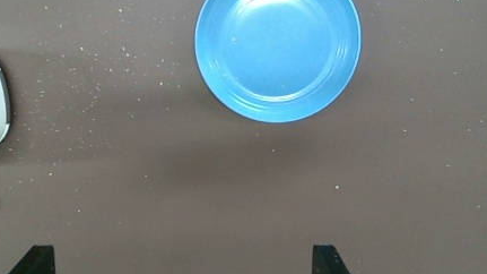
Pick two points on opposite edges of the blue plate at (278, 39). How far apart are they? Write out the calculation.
Actual size ≈ 19.6 cm
Edge pixels: (196, 40), (359, 40)
Apparent size = 359 − 196 = 163 px
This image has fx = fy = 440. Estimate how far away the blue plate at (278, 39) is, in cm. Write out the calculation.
Distance from the camera = focal length × actual size ÷ apparent size = 440 × 19.6 ÷ 163 = 52.9 cm
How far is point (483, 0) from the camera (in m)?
0.534
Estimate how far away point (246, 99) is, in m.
0.553
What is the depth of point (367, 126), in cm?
56.8
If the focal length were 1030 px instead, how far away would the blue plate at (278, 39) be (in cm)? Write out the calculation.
Distance from the camera = focal length × actual size ÷ apparent size = 1030 × 19.6 ÷ 163 = 123.9 cm
